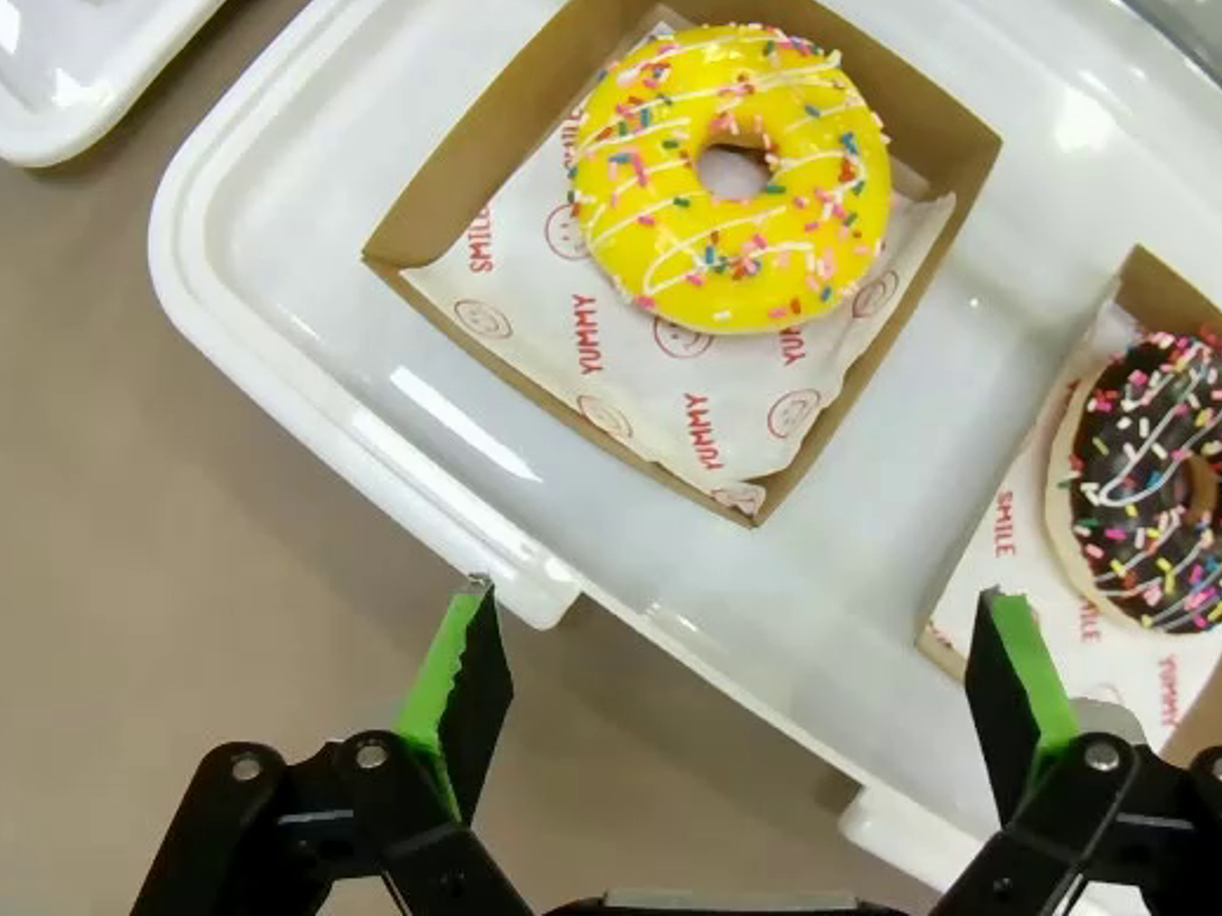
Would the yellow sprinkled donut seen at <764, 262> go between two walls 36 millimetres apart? no
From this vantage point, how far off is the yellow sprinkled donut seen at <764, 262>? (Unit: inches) That's 9 inches.
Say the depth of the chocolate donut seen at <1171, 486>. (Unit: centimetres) That's 22 centimetres.
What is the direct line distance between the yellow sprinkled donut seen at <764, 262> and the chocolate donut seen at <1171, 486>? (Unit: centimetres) Close to 14 centimetres.
